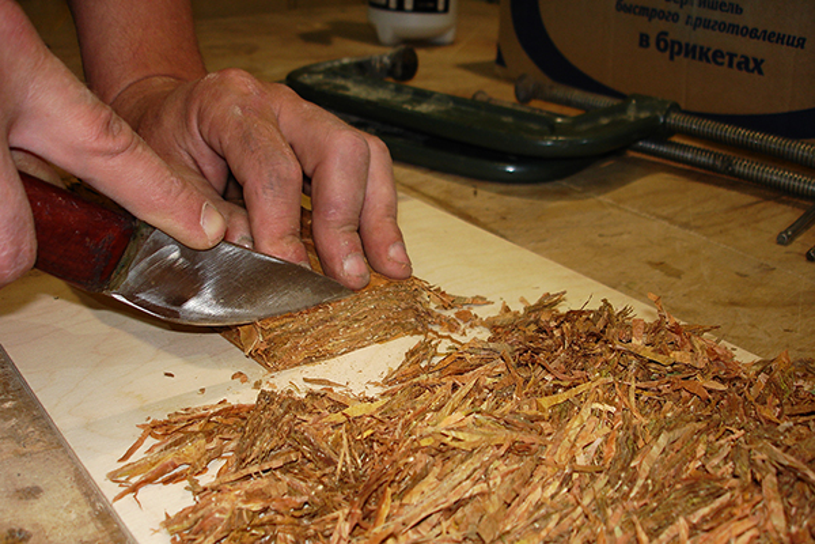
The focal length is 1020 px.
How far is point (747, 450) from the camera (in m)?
0.37
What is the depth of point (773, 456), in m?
0.36
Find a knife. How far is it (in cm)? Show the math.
Pixel: (165, 265)
Endpoints: (34, 225), (349, 293)
Span in pixels = sqrt((349 - 34)**2 + (293 - 225)**2) = 322 px
Actual span ~ 12.9 cm
Depth = focal length * actual span / span in pixels = 1020 * 12.9 / 322 = 40.9 cm
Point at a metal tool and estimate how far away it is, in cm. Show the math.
Pixel: (472, 114)
Endpoints: (287, 79), (656, 131)
Span in pixels = sqrt((656 - 287)**2 + (131 - 79)**2) = 373 px
Actual span ~ 23.1 cm
Depth = focal length * actual span / span in pixels = 1020 * 23.1 / 373 = 63.2 cm
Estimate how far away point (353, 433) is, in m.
0.38
